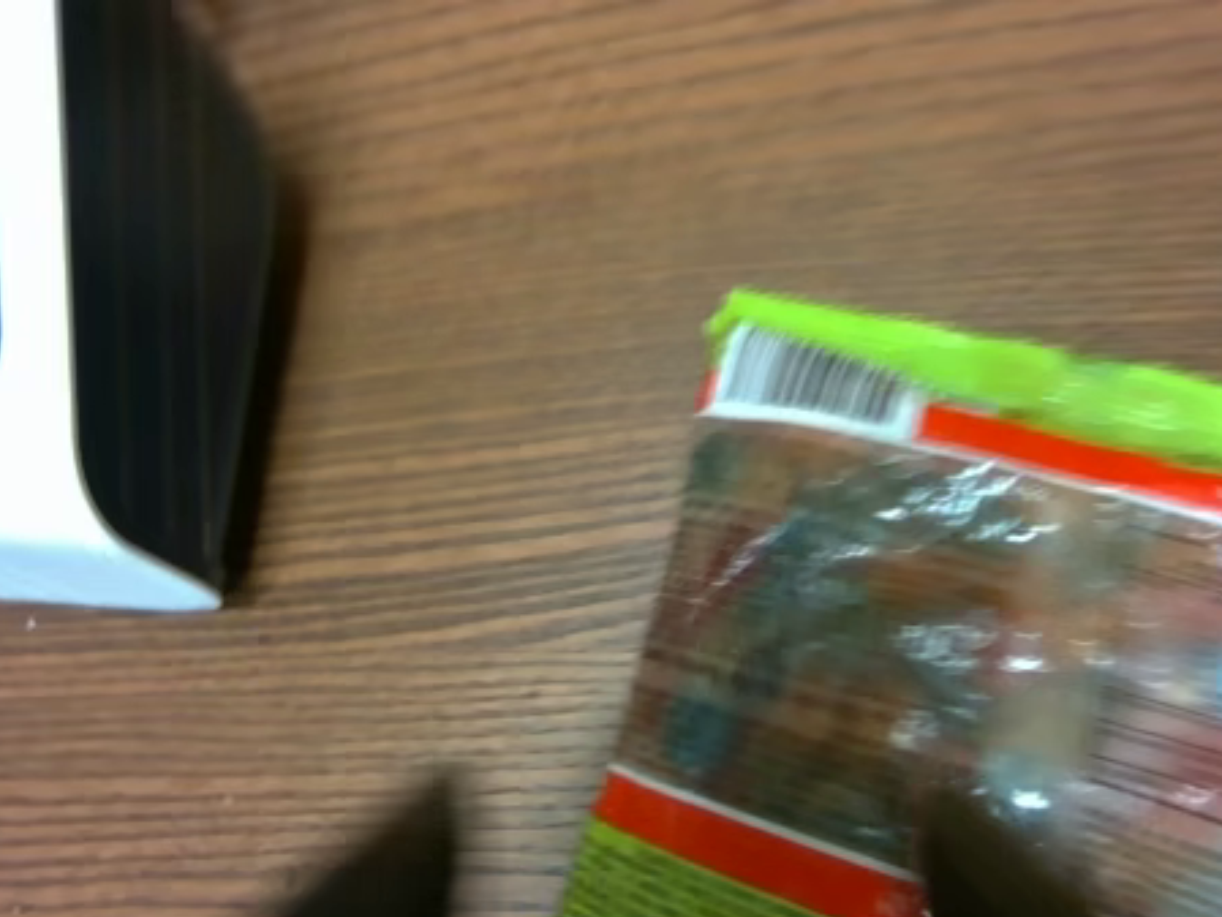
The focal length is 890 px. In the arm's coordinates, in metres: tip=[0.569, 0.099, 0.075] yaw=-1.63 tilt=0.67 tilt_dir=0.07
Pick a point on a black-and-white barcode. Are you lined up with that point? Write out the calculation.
Black-and-white barcode: at (782, 371)
Going straight down, the gripper lands at: (726, 761)
Error right in the image ≈ 0.011 m
Error up in the image ≈ 0.080 m
Image right, in the arm's axes = (cos(yaw), sin(yaw)) = (cos(-1.63), sin(-1.63)) = (-0.059, -0.998)
Image up, in the arm's axes = (-sin(yaw), cos(yaw)) = (0.998, -0.059)
Move = error right × image right + error up × image up = 0.011 × (-0.059, -0.998) + 0.080 × (0.998, -0.059) = (0.079, -0.016) m
New position = tip + move = (0.569, 0.099) + (0.079, -0.016) = (0.648, 0.083) m
Length of the move = √(0.079² + (-0.016)²) = 0.081 m
Lined up (within 0.02 m)? 0.081 ≥ 0.02, so no
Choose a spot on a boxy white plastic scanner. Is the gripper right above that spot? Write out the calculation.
Boxy white plastic scanner: at (50, 189)
Going straight down, the gripper lands at: (726, 761)
Error right in the image ≈ -0.100 m
Error up in the image ≈ 0.086 m
Image right, in the arm's axes = (cos(yaw), sin(yaw)) = (cos(-1.63), sin(-1.63)) = (-0.059, -0.998)
Image up, in the arm's axes = (-sin(yaw), cos(yaw)) = (0.998, -0.059)
Move = error right × image right + error up × image up = -0.100 × (-0.059, -0.998) + 0.086 × (0.998, -0.059) = (0.092, 0.095) m
New position = tip + move = (0.569, 0.099) + (0.092, 0.095) = (0.661, 0.194) m
Length of the move = √(0.092² + 0.095²) = 0.132 m
Lined up (within 0.02 m)? 0.132 ≥ 0.02, so no
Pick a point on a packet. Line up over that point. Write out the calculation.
Packet: at (1095, 589)
Going straight down, the gripper lands at: (726, 761)
Error right in the image ≈ 0.071 m
Error up in the image ≈ 0.033 m
Image right, in the arm's axes = (cos(yaw), sin(yaw)) = (cos(-1.63), sin(-1.63)) = (-0.059, -0.998)
Image up, in the arm's axes = (-sin(yaw), cos(yaw)) = (0.998, -0.059)
Move = error right × image right + error up × image up = 0.071 × (-0.059, -0.998) + 0.033 × (0.998, -0.059) = (0.029, -0.073) m
New position = tip + move = (0.569, 0.099) + (0.029, -0.073) = (0.598, 0.026) m
Length of the move = √(0.029² + (-0.073)²) = 0.079 m
Lined up to begin with (within 0.02 m)? 0.079 ≥ 0.02, so no
